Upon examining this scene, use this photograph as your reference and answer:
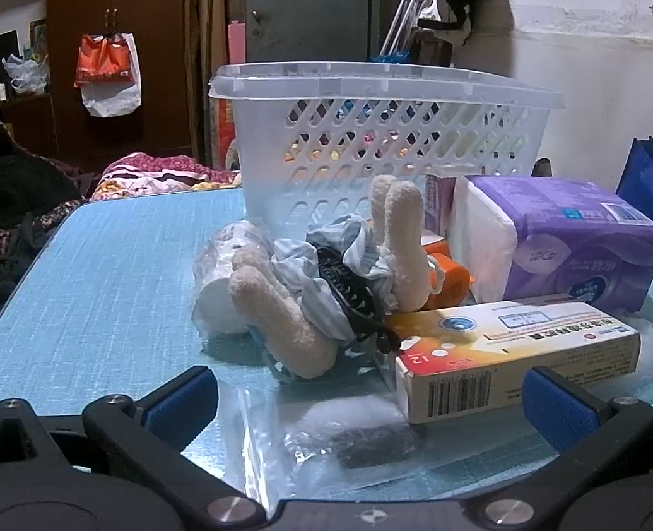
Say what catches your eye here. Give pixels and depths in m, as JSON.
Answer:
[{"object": "purple tissue pack", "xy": [565, 238], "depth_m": 0.243}, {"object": "black hair clip", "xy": [351, 295], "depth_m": 0.214}, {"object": "blue table", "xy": [117, 270], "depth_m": 0.327}, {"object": "plush rabbit", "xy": [300, 283], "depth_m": 0.213}, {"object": "white slotted basket", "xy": [370, 119], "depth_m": 0.316}]

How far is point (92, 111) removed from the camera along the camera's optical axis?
2.13 m

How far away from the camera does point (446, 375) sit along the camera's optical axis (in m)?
0.18

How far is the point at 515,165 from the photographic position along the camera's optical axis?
365 millimetres

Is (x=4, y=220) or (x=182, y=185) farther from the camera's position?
(x=182, y=185)

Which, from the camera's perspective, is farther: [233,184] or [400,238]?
[233,184]

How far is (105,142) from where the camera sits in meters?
2.27

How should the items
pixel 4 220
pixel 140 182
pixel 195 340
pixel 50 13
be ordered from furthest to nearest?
pixel 50 13
pixel 140 182
pixel 4 220
pixel 195 340

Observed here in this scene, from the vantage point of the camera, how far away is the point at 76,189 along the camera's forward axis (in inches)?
51.55

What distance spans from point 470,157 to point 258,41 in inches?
97.78

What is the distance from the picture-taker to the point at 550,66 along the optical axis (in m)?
1.09

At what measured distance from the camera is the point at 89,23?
197.4 cm

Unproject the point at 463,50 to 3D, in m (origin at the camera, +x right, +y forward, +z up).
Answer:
(0.483, 1.530, 0.781)

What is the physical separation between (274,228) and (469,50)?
4.753 ft

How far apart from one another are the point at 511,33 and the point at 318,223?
123.8cm

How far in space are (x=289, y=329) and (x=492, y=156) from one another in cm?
24.1

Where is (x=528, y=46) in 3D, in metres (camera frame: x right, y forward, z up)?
(0.572, 1.167, 0.639)

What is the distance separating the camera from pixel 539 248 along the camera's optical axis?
9.56 inches
